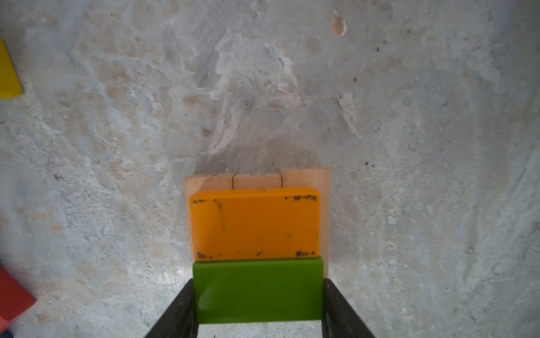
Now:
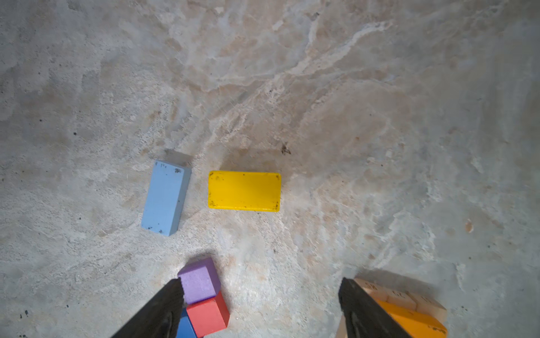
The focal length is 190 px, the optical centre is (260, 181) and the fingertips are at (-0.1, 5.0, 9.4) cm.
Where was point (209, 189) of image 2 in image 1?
out of view
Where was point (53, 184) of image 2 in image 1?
out of view
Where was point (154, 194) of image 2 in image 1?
out of view
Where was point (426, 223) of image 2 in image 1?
[271, 43]
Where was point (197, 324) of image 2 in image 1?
out of view
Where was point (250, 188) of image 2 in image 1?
out of view
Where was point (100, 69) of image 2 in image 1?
out of view
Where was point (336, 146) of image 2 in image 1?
out of view
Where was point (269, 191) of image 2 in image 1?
out of view
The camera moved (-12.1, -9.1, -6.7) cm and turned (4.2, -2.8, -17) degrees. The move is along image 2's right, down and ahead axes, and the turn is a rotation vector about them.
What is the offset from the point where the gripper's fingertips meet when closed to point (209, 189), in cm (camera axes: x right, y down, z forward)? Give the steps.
In image 1: out of view, so can't triangulate
Estimated depth ≈ 15.4 cm
Right of the camera = (x − centre x) × depth / focal length = (209 − 260) × 15.4 / 190 = -4.1 cm
Down from the camera = (y − centre y) × depth / focal length = (189 − 181) × 15.4 / 190 = 0.6 cm
From the fingertips = (right, down, depth) − fingertips = (-4.1, 0.6, 15.4) − (-0.1, 5.0, 9.4) = (-4.0, -4.4, 6.0) cm
Between the fingers? no
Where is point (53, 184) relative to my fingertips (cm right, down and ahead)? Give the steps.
In image 1: out of view, so can't triangulate
Estimated depth ≈ 19.3 cm
Right of the camera ≈ -21.2 cm
Down from the camera ≈ 0.1 cm
From the fingertips = (right, down, depth) − fingertips = (-21.2, 0.1, 19.3) − (-0.1, 5.0, 9.4) = (-21.1, -4.9, 9.9) cm
Between the fingers? no
